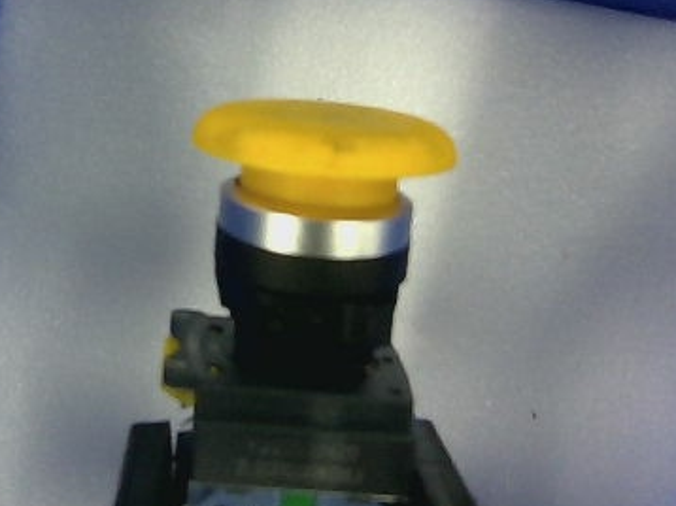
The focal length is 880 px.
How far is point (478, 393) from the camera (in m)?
0.198
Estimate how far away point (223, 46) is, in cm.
18.5
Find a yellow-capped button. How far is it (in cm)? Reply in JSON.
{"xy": [318, 157], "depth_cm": 13.0}
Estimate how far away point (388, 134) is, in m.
0.134
